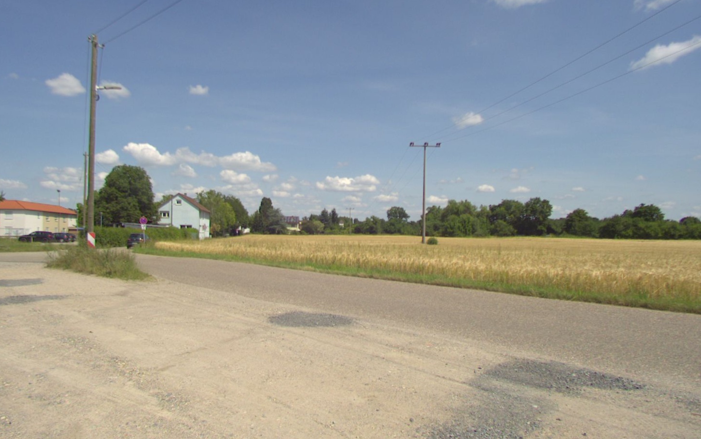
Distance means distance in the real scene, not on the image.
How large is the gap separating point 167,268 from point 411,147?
47.7 metres

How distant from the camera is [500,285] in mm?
11933

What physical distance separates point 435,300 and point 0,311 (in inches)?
322

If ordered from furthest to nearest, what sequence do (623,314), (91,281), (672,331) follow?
(91,281) > (623,314) > (672,331)

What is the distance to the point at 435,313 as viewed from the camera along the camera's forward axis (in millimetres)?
8366

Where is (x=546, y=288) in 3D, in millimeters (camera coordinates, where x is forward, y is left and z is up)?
(12053, -4730, -1640)

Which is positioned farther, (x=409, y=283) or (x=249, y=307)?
(x=409, y=283)

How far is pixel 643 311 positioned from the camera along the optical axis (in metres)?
8.66

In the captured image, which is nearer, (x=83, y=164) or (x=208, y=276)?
(x=208, y=276)

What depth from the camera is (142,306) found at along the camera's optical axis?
29.4 ft

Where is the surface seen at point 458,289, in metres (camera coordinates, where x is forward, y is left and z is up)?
(11.45, -2.49, -1.60)

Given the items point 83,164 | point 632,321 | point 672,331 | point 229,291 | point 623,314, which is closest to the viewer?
point 672,331

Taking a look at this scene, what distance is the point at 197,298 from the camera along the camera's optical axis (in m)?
10.3

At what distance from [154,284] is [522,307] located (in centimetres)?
925

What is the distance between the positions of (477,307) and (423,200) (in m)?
53.0

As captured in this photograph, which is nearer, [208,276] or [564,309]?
[564,309]

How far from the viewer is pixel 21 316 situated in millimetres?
7743

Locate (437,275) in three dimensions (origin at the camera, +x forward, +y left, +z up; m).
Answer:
(13.09, -2.31, -1.46)

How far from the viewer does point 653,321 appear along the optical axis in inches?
300

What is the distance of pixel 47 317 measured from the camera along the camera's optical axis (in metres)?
7.69

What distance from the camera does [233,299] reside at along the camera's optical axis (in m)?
10.00

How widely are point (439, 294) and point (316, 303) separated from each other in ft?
9.52

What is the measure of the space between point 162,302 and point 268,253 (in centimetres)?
1229
